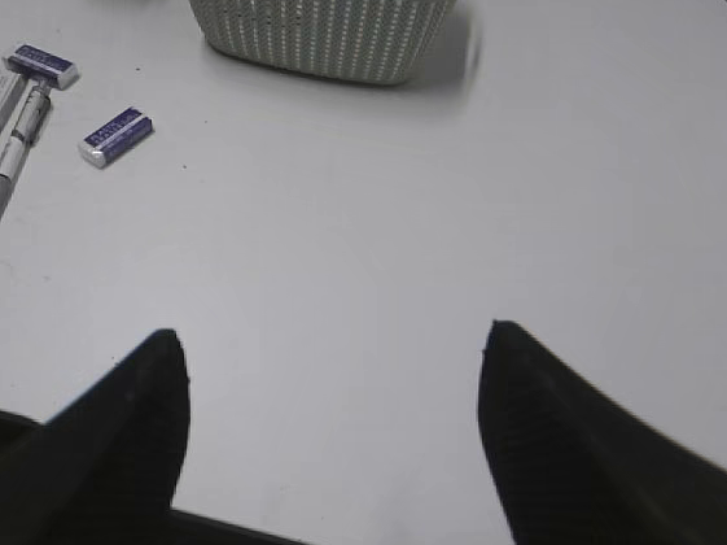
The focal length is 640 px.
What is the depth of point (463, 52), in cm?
53.6
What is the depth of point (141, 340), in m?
0.360
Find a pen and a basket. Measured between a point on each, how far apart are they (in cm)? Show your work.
Pen: pixel (5, 175), depth ~ 40.5 cm
Basket: pixel (331, 13), depth ~ 43.7 cm
Offset across the image ~ 23.4 cm
Depth offset = 43.7 - 40.5 = 3.2 cm
Straight-line distance = sqrt(offset across the image**2 + depth offset**2) = sqrt(23.4**2 + 3.2**2) = 23.6 cm
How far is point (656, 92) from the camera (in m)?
0.528
